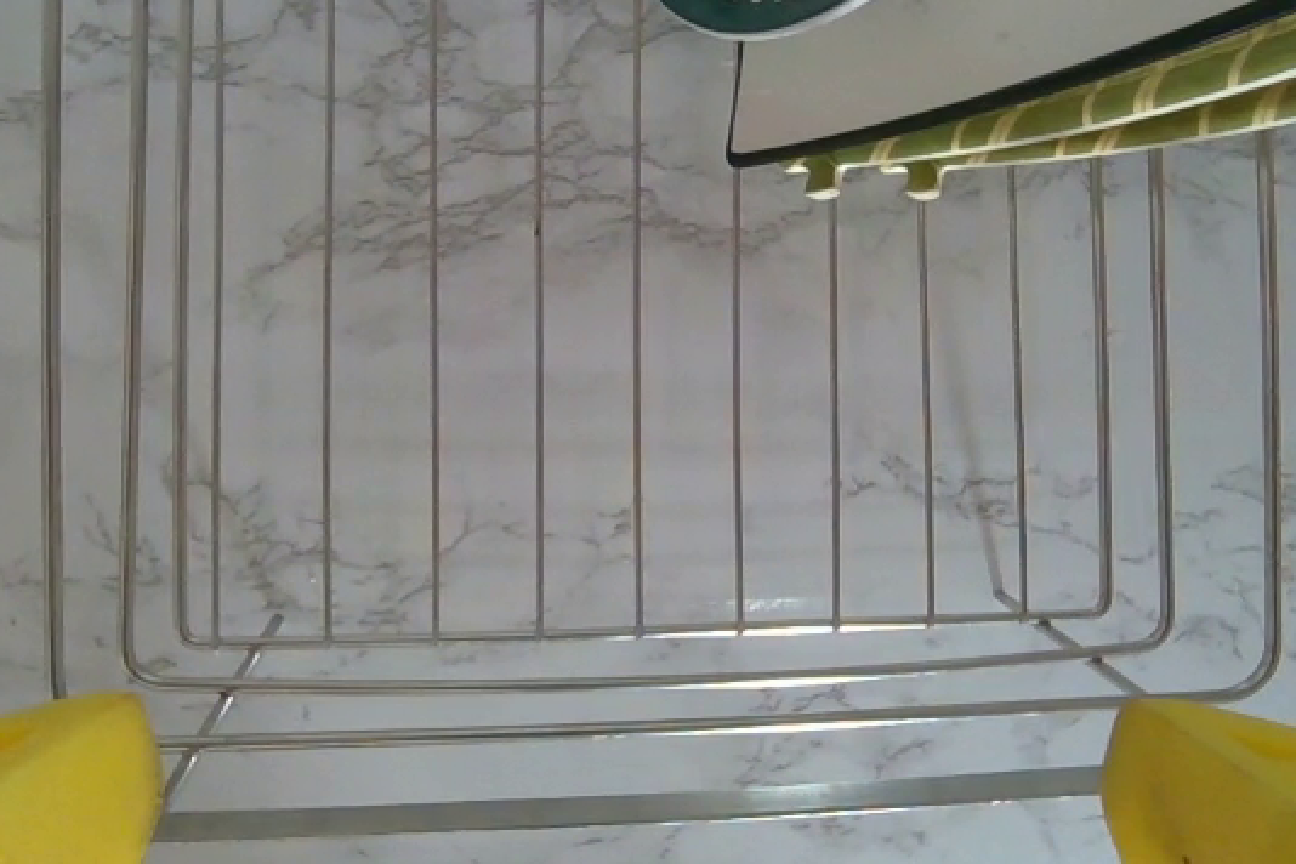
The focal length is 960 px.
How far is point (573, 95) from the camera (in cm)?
31.0
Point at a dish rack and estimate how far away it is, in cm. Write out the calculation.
Position in the image: (930, 649)
Edges: (124, 314), (1282, 314)
Size in pixels = 1282 − 124 = 1158 px
True size ≈ 38.9 cm
Distance = focal length × true size / size in pixels = 960 × 38.9 / 1158 = 32.2 cm
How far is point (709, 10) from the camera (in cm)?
26.1
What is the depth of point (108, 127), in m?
0.292
